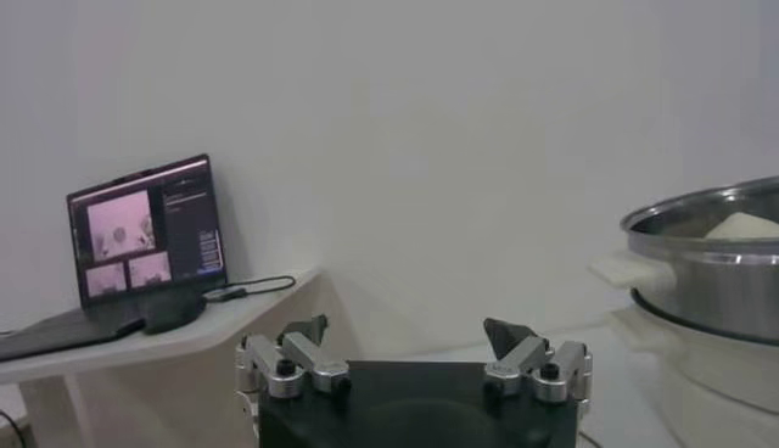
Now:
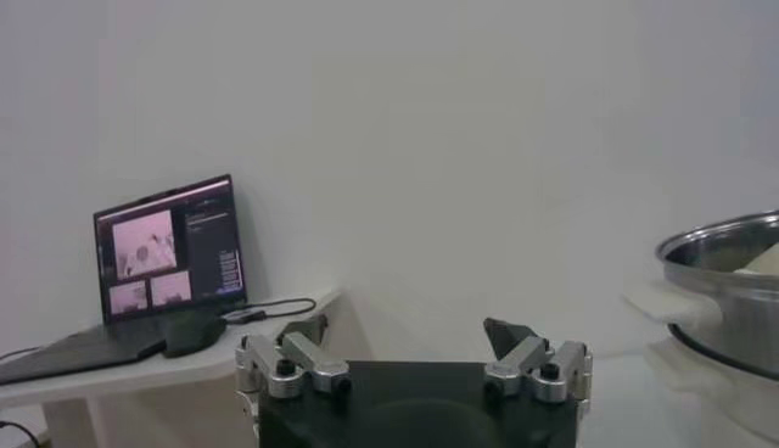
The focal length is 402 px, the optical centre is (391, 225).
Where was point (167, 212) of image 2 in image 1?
[143, 193]
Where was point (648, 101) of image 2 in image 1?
[620, 80]
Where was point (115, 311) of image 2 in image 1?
[92, 293]
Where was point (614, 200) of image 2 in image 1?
[586, 177]
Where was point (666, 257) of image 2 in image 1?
[631, 228]
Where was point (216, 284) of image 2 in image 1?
[196, 264]
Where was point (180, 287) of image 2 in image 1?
[159, 268]
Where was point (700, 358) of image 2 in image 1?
[657, 321]
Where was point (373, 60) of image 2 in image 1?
[351, 37]
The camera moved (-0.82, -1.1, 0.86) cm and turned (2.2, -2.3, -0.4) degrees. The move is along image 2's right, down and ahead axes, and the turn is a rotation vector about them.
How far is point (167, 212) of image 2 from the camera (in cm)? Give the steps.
In image 1: (143, 193)
Lens distortion: small
Without the rotation = (143, 193) rotated by (-2.2, 2.3, 0.4) degrees = (165, 207)
Shift in y = 207 - 212 = -5 px, too small to triangulate
Depth ≈ 83.6 cm
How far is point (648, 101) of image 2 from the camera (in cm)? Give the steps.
In image 1: (620, 80)
Lens distortion: small
Without the rotation = (620, 80) rotated by (-2.2, 2.3, 0.4) degrees = (640, 96)
Shift in x = 640 - 648 = -8 px, too small to triangulate
Depth ≈ 61.8 cm
